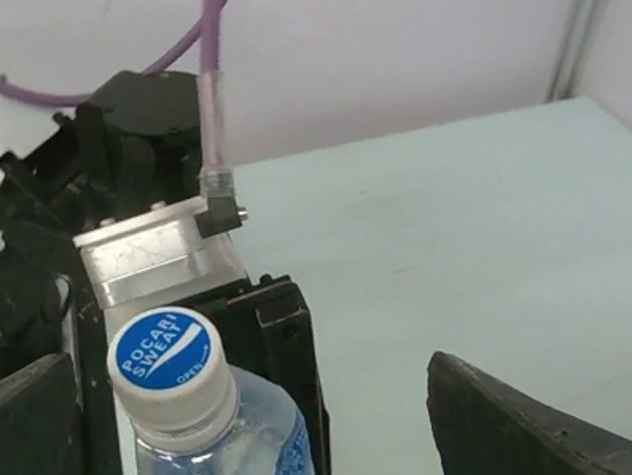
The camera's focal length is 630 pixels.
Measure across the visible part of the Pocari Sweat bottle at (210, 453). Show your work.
Actual size ≈ 5.7 cm
Edges: (138, 472), (305, 429)
Size in pixels = √((305 - 138)² + (472 - 429)²) = 172 px
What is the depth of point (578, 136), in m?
0.81
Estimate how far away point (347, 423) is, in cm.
54.0
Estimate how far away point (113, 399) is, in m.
0.58
